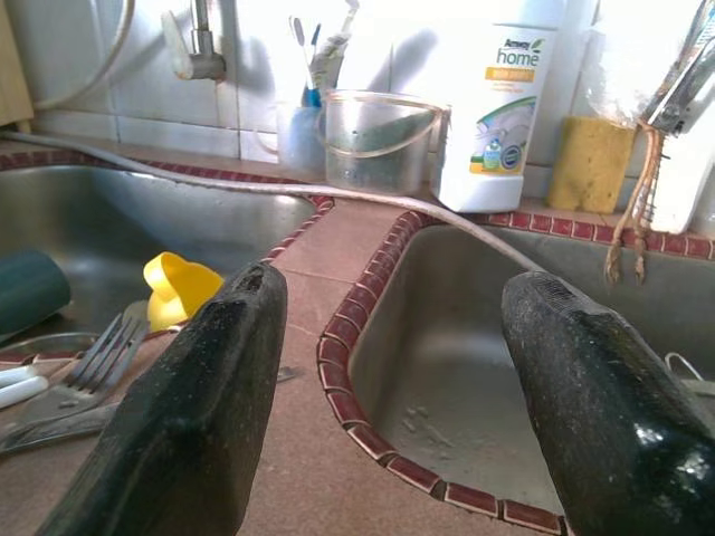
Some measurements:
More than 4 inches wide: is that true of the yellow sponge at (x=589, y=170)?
No.
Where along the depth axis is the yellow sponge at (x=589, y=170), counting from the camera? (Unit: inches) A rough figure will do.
17 inches.
